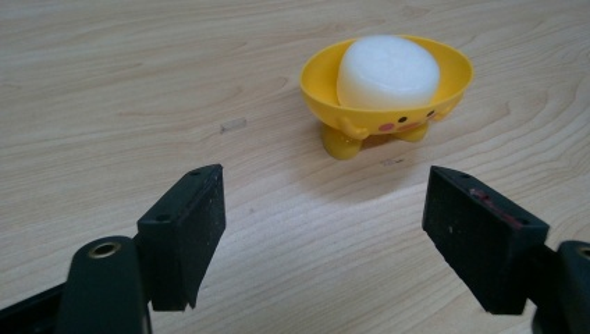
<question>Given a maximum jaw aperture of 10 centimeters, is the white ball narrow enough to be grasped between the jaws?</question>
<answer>Yep</answer>
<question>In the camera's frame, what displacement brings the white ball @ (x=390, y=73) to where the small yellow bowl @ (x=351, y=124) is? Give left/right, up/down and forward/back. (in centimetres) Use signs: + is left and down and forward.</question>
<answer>2.4, 3.2, 0.2</answer>
